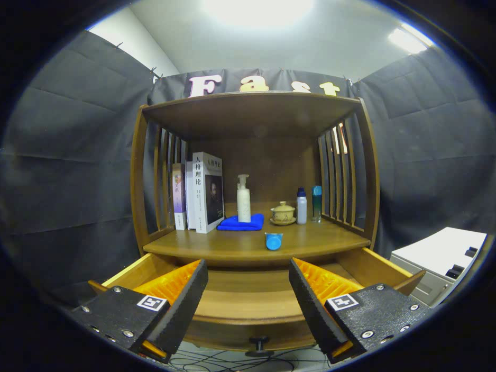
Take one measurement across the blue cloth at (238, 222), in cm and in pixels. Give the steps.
Physical size ≈ 14.2 cm
Opposite edges: (220, 224), (263, 221)
Apparent size = √((263 − 220)² + (224 − 221)²) = 43 px
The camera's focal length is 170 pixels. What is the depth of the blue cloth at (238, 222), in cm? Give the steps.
Distance from the camera = focal length × physical size / apparent size = 170 × 14.2 / 43 = 56.1 cm
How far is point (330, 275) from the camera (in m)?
0.102
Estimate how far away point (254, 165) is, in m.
0.679
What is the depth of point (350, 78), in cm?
103.5
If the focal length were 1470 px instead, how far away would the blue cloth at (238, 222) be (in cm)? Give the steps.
Distance from the camera = focal length × physical size / apparent size = 1470 × 14.2 / 43 = 485.4 cm
